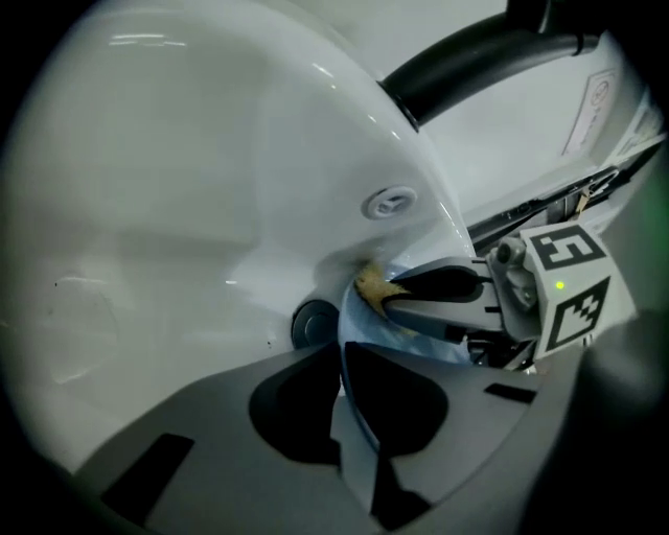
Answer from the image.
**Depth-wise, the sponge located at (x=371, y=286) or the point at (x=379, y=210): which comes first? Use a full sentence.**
Of the sponge located at (x=371, y=286) and the point at (x=379, y=210), nearest the camera position is the point at (x=379, y=210).

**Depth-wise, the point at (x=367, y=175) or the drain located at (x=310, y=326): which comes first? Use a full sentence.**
Of the point at (x=367, y=175) and the drain located at (x=310, y=326), nearest the camera position is the point at (x=367, y=175).

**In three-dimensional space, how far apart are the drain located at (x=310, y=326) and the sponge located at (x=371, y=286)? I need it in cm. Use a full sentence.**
In the real scene, the drain located at (x=310, y=326) and the sponge located at (x=371, y=286) are separated by 6.4 centimeters, point to point.

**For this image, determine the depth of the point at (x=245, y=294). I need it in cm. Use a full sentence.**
Looking through the camera, the point at (x=245, y=294) is about 9.7 centimeters away.

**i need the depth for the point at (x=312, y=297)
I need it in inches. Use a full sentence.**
Measured from the camera, the point at (x=312, y=297) is 5.1 inches away.

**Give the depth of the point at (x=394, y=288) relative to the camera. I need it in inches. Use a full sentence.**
The range from the camera to the point at (x=394, y=288) is 5.6 inches.

